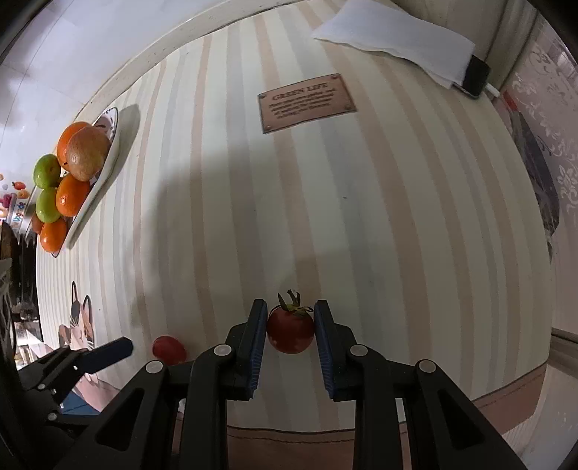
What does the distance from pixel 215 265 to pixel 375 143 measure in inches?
5.61

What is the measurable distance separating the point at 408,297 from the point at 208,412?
0.402ft

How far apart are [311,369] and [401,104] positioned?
0.202 m

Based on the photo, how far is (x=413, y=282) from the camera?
123 millimetres

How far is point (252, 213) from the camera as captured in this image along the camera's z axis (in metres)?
0.158

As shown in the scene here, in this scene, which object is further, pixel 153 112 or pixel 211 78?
pixel 153 112

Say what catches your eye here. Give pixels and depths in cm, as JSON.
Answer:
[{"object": "striped tablecloth", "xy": [328, 219], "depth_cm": 14.3}, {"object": "stemmed tomato", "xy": [290, 330], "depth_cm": 11.0}]

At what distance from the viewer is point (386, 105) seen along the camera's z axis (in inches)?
5.64

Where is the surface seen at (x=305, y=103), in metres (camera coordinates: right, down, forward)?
(0.013, -0.105, 0.161)

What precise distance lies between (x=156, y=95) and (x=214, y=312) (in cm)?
28.6

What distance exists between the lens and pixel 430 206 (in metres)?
0.126

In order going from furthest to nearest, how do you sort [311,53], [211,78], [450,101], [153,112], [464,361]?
[153,112] → [211,78] → [311,53] → [450,101] → [464,361]

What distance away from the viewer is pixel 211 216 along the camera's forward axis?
0.167m

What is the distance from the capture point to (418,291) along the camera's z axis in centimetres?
12.1

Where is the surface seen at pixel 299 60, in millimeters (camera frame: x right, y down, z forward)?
(10, -166, 172)

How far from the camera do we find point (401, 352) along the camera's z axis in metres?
0.117

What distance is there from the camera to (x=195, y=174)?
0.587 ft

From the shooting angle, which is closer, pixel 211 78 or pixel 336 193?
pixel 336 193
